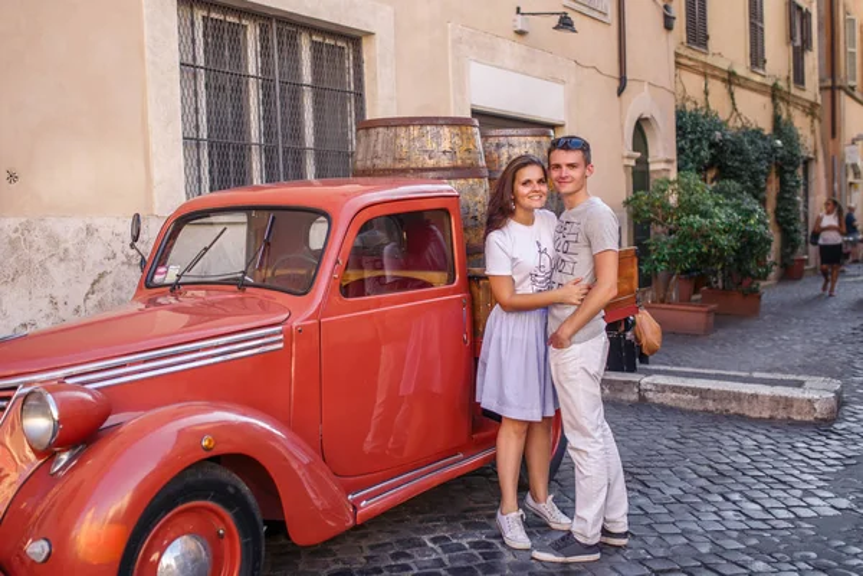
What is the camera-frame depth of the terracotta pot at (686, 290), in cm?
1128.9
